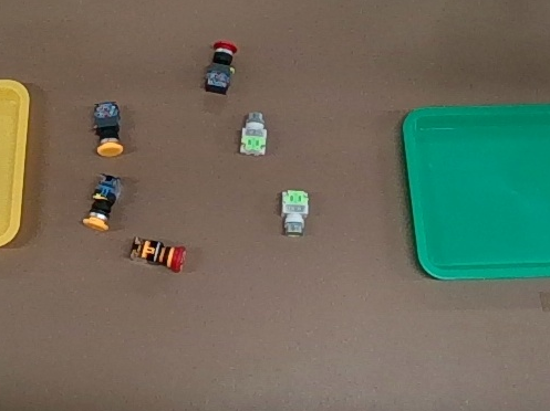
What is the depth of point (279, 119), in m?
1.133
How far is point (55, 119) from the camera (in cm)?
113.2
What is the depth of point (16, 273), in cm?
105.5
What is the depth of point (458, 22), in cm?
118.3
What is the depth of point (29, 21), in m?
1.187
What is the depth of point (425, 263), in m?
1.032
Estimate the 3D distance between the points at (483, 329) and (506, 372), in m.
0.064
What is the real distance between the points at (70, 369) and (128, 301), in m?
0.124
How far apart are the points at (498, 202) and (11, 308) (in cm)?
73.7
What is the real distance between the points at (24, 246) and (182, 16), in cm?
45.0
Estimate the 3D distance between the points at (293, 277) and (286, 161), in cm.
17.9
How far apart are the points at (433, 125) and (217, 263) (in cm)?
39.9
